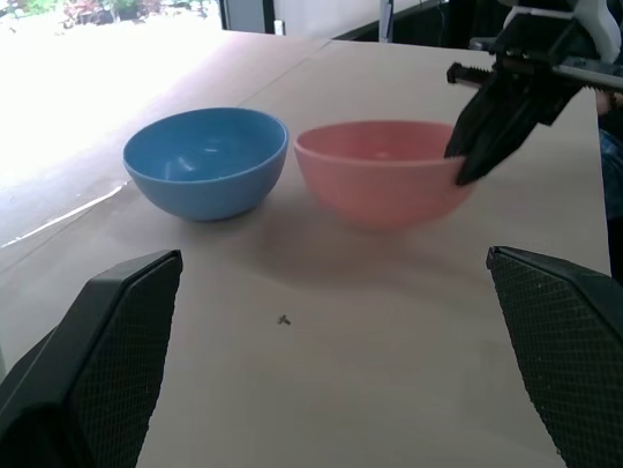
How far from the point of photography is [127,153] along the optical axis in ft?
1.138

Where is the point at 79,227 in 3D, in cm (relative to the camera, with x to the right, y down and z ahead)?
(-18.7, -0.6, 35.7)

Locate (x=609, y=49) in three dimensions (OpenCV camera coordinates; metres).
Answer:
(0.170, -0.106, 0.259)

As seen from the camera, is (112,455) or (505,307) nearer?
(112,455)

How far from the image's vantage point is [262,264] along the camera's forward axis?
30.7cm

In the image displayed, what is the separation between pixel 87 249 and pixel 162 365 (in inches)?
11.39

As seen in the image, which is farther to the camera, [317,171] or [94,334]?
[317,171]

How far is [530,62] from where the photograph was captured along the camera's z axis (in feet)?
0.829

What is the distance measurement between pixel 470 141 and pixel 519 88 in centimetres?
4.0

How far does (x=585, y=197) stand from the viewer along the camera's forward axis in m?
0.352

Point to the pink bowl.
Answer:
[380,171]

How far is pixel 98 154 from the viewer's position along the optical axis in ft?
1.519

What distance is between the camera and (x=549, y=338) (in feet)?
0.263

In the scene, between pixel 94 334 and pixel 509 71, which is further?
pixel 509 71

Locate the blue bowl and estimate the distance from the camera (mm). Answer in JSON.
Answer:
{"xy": [204, 161], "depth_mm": 395}

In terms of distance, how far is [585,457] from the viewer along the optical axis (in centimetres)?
7.1

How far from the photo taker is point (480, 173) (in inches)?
10.69

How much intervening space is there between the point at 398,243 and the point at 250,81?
0.399 meters

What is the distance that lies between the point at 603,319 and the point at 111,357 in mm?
73
